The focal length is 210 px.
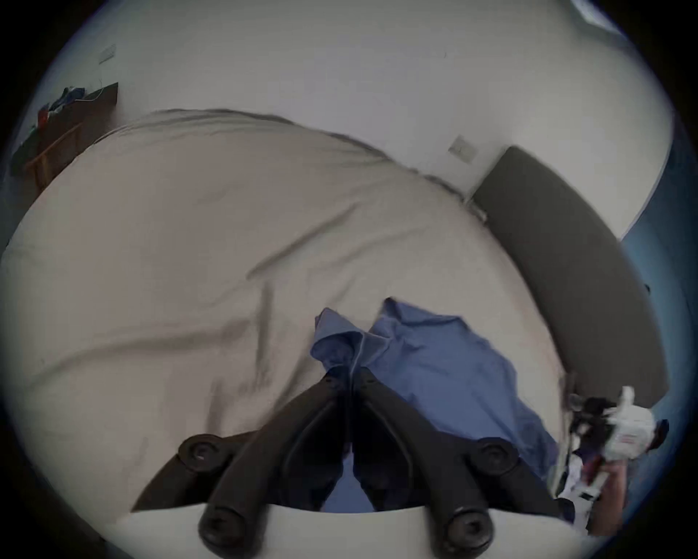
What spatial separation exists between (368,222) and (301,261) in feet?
0.70

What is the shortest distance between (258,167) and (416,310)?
46.1 cm

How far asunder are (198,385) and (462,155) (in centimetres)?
137.8

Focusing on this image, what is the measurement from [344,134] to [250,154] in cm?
60.1

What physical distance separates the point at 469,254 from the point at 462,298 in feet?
0.87

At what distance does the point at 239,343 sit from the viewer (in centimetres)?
20.2

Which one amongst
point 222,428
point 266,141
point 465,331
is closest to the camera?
point 222,428

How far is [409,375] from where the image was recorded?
260mm

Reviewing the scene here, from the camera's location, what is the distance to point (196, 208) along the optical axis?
27.1 cm

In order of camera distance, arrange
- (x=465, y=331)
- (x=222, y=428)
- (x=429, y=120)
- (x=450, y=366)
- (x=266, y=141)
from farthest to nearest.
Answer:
(x=429, y=120) → (x=266, y=141) → (x=465, y=331) → (x=450, y=366) → (x=222, y=428)

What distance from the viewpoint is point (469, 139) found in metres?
0.84

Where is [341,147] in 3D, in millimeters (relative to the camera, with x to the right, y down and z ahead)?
(-32, -542, 733)

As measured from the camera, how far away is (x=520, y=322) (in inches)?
21.18

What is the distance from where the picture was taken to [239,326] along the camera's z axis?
212 millimetres

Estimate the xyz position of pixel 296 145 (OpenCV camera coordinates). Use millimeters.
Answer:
(-173, -444, 575)

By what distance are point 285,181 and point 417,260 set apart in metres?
0.34

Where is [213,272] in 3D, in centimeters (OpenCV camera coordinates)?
(-17.6, -1.0, 23.1)

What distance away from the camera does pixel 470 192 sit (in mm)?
1109

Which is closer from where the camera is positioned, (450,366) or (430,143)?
(450,366)

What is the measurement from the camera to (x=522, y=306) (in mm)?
617

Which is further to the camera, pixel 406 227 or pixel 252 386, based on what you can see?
pixel 406 227

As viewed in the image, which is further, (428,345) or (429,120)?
(429,120)

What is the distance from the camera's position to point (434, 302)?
1.274 ft
